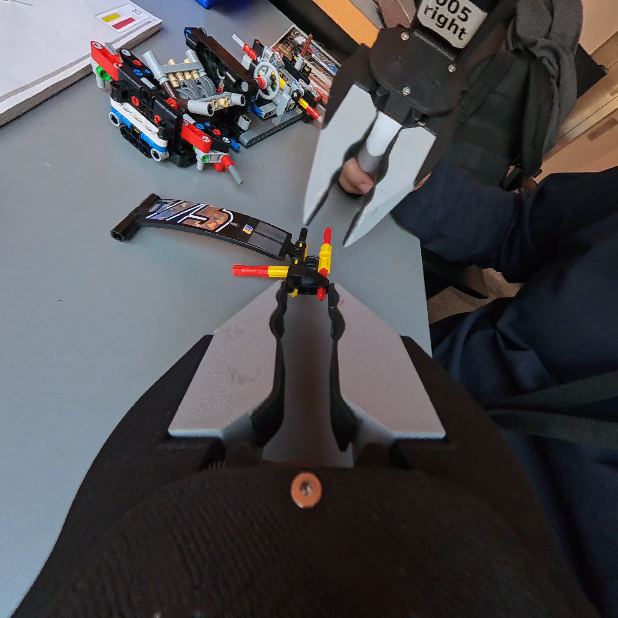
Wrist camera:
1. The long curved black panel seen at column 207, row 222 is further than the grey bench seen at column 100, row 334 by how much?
2.0 cm.
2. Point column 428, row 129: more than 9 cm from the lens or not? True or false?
True.
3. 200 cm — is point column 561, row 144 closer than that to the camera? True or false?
False.
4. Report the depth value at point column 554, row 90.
82.6 cm.
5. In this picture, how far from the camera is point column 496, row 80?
83.8 cm.
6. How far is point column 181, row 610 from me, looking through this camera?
3.7 cm.
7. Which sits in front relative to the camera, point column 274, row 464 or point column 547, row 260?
Point column 274, row 464.
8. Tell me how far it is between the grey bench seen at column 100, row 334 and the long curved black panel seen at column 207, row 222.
7.7 cm.
